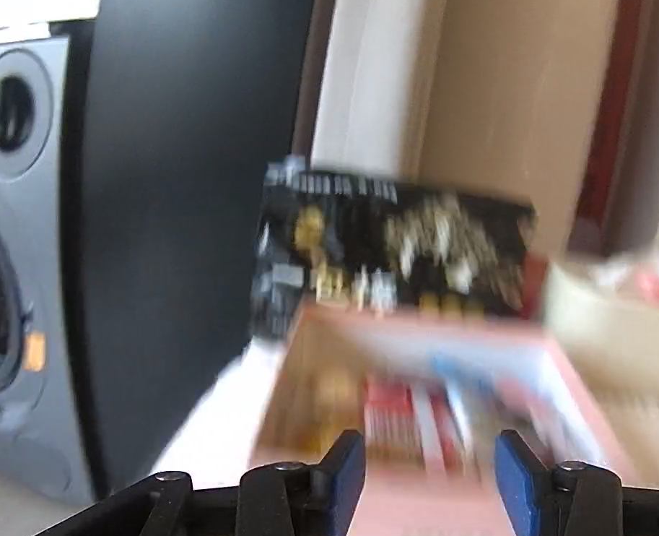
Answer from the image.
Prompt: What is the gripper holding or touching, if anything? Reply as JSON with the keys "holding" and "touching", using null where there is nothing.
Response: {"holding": null, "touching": null}

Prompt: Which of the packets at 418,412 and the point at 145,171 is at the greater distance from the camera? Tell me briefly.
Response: The point at 145,171.

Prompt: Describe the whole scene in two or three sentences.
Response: A blurry indoor view shows an open pink-rimmed box holding several packaged items, with a black printed package with gold and white markings behind it. A grey front-loading machine and a tall dark panel stand on the left, and large pieces of what looks like cardboard are at the back. Two black gripper fingers with blue inner pads reach in from the bottom.

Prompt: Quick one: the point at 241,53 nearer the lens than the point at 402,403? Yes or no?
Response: No.

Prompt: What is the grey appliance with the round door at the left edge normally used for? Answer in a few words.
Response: Washing or drying clothes

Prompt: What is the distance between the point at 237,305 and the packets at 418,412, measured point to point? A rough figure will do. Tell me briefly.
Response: approx 407 millimeters

